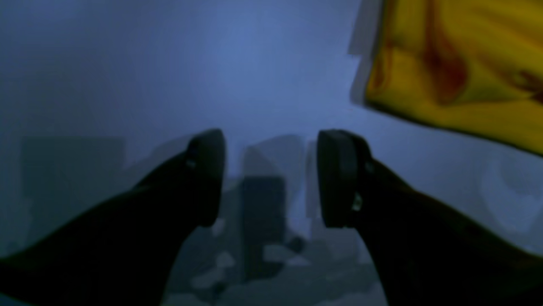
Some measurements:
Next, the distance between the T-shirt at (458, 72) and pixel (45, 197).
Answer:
243 mm
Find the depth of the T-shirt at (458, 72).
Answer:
118 mm
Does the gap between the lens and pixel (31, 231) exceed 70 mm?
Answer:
yes
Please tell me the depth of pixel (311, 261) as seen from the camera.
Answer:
154 mm
